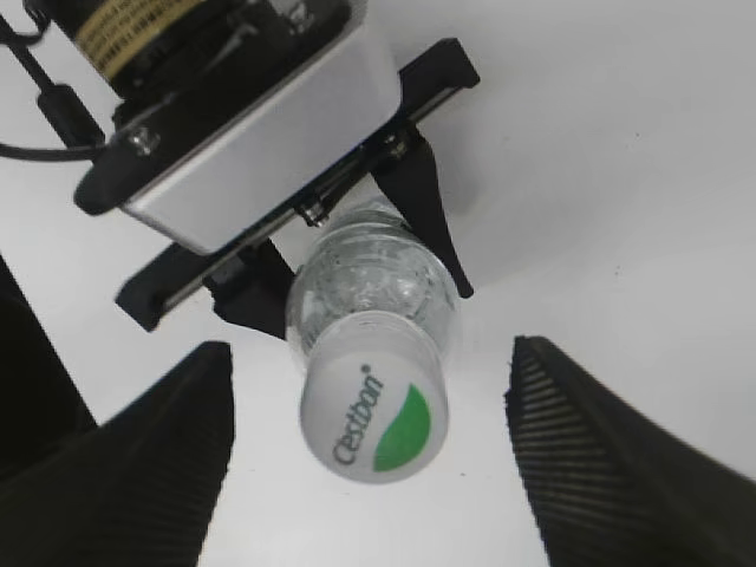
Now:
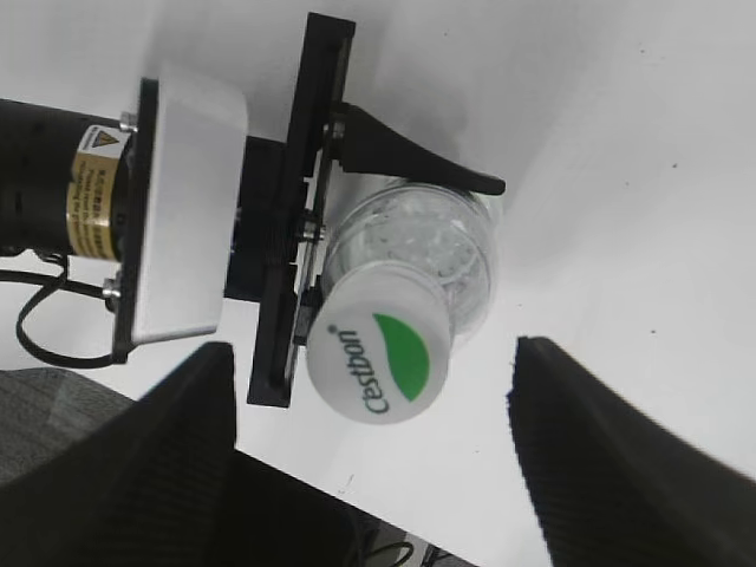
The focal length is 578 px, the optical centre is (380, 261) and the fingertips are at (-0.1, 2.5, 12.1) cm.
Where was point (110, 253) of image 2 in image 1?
[112, 70]
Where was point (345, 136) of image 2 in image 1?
[401, 161]
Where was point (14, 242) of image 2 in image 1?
out of view
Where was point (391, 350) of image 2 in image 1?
[399, 418]
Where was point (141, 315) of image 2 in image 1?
[154, 194]
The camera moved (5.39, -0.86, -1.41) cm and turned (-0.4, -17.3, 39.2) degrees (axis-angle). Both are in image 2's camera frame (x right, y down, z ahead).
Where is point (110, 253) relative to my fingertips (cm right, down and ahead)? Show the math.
Same point in image 1: (112, 70)
Lens distortion: small
With the camera's turn undone = (112, 70) rotated by (0.4, 17.3, -39.2) degrees = (238, 223)
Shift in x = 238 - 110 = 128 px
Pixels from centre = 238 - 380 = -142 px
Depth = (focal length * move right - pixels from centre * move ahead) / shift = (578 * 5.39 - (-142) * (-1.41)) / 128 = (3115.42 - 200.22) / 128 = 2915.2 / 128 = 22.8 cm
Right of the camera = (x - centre x) * depth / focal length = (110 - 380) * 22.8 / 578 = -10.7 cm
Down from the camera = (y - centre y) * depth / focal length = (253 - 261) * 22.8 / 578 = -0.3 cm
Offset = (right, down, depth) - fingertips = (-10.7, -0.3, 22.8) - (-0.1, 2.5, 12.1) = (-10.6, -2.8, 10.7) cm
Is that point where the fingertips would close? no
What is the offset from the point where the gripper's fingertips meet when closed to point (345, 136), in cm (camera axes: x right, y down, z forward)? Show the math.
Same point in image 1: (401, 161)
Lens distortion: small
With the camera's turn undone = (401, 161) rotated by (0.4, 17.3, -39.2) degrees = (495, 104)
Shift in x = 495 - 345 = 150 px
Pixels from centre = 495 - 380 = 115 px
Depth = (focal length * move right - pixels from centre * move ahead) / shift = (578 * 5.39 - 115 * (-1.41)) / 150 = (3115.42 - (-162.15)) / 150 = 3277.57 / 150 = 21.9 cm
Right of the camera = (x - centre x) * depth / focal length = (345 - 380) * 21.9 / 578 = -1.3 cm
Down from the camera = (y - centre y) * depth / focal length = (136 - 261) * 21.9 / 578 = -4.7 cm
Offset = (right, down, depth) - fingertips = (-1.3, -4.7, 21.9) - (-0.1, 2.5, 12.1) = (-1.2, -7.2, 9.8) cm
Is that point where the fingertips would close? no
